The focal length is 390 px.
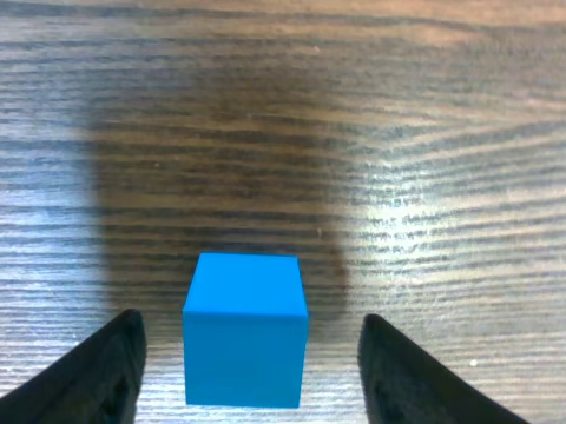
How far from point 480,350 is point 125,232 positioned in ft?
0.350

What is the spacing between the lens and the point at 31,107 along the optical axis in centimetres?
8.5

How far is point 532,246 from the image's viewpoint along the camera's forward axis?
106 millimetres

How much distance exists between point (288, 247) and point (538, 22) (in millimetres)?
75

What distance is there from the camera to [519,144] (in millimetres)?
97

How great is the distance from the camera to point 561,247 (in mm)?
107

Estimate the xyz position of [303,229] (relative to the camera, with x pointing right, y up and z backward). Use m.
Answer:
(0.005, -0.004, -0.100)

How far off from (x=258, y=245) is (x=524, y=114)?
7.1 cm

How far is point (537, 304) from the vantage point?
0.369ft

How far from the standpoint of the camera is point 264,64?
8.6 centimetres

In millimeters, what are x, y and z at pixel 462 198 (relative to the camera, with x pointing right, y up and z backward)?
(45, 3, -100)

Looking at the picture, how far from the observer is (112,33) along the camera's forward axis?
0.267ft

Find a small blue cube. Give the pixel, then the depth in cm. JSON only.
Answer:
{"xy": [244, 330], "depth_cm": 7.8}

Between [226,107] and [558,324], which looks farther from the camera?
[558,324]

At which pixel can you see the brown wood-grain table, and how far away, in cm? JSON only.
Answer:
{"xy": [441, 140], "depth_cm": 9.5}

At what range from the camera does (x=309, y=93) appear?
89 millimetres

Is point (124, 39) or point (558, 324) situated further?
point (558, 324)
